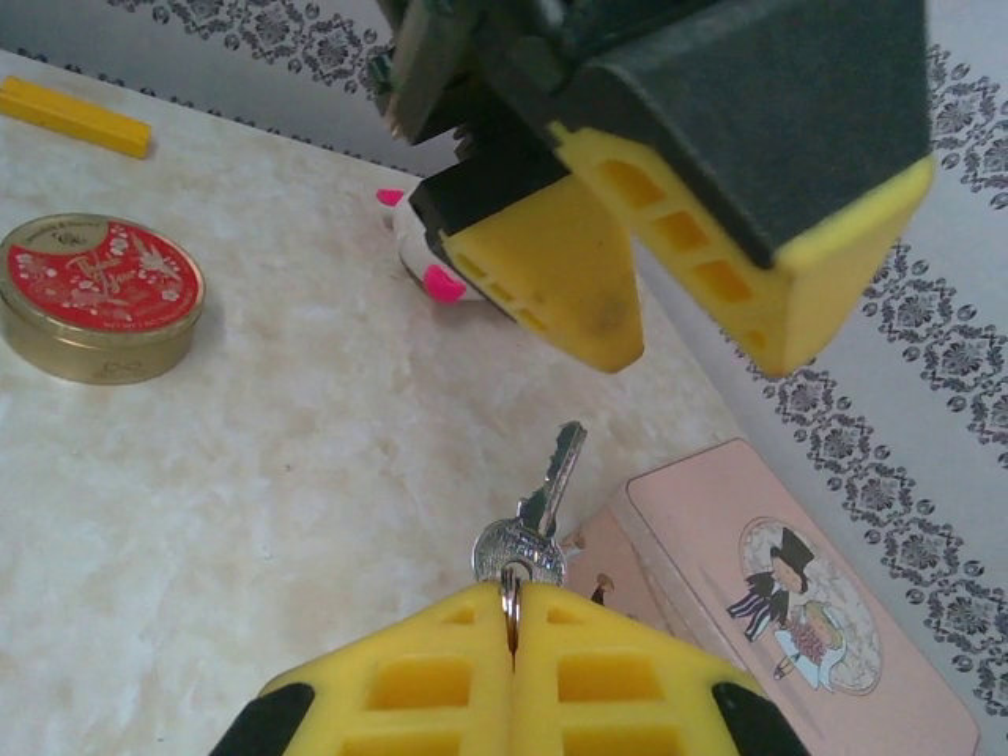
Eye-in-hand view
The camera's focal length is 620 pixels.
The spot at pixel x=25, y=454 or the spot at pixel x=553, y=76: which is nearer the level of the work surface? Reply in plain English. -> It's the spot at pixel x=25, y=454.
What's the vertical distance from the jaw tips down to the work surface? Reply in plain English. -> The tips are 23.3 cm up.
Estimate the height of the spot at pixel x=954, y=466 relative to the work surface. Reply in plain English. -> Its height is 14.0 cm.
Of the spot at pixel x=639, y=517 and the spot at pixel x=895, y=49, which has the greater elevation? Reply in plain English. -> It's the spot at pixel x=895, y=49.
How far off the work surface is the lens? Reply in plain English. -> The camera is at 31.1 cm.
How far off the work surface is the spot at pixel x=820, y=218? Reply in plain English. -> It's 29.6 cm up.
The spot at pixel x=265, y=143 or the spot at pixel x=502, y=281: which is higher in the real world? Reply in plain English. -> It's the spot at pixel x=502, y=281.
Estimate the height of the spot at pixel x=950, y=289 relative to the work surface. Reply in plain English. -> Its height is 23.6 cm.
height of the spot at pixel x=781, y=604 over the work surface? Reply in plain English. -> Its height is 8.6 cm.
